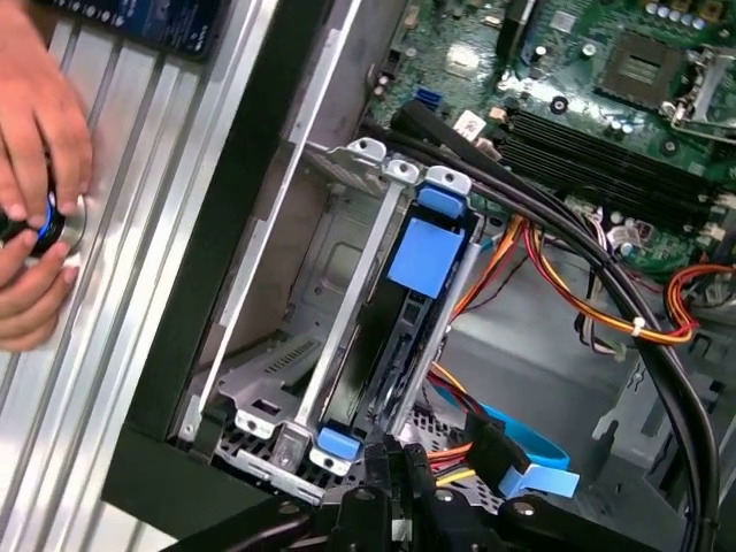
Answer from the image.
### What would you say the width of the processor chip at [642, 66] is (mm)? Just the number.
41

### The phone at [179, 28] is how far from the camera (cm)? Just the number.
33.9

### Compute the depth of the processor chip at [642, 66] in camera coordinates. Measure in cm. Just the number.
28.9

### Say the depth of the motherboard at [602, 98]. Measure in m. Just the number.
0.295

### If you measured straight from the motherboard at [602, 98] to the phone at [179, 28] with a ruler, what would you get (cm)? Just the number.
30.7

